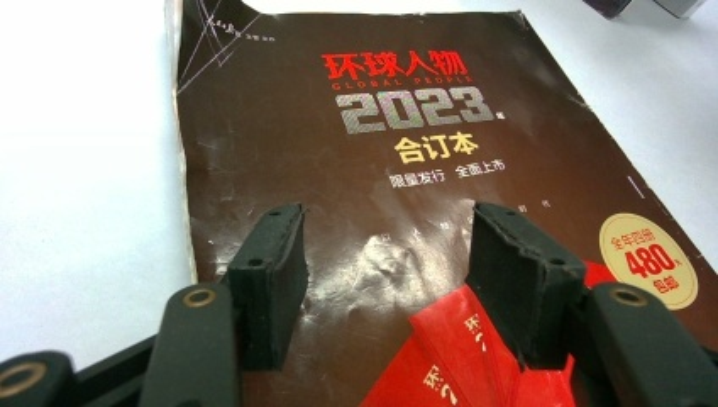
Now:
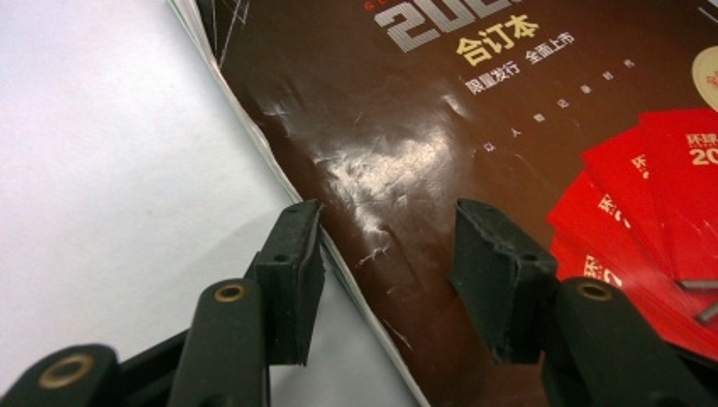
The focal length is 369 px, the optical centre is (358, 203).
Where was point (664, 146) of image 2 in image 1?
out of view
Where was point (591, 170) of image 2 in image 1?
out of view
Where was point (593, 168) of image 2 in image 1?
out of view
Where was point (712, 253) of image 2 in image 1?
out of view
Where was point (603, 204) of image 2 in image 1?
out of view
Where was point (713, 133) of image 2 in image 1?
out of view
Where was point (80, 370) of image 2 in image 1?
on the gripper
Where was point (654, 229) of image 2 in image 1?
out of view
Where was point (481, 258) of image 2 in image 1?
on the gripper
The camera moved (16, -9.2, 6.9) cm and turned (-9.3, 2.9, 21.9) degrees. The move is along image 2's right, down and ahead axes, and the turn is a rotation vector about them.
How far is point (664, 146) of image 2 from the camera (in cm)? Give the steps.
In image 1: out of view, so can't triangulate
Estimated depth: about 14.1 cm
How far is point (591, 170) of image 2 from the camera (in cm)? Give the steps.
In image 1: out of view, so can't triangulate
Estimated depth: about 13.3 cm
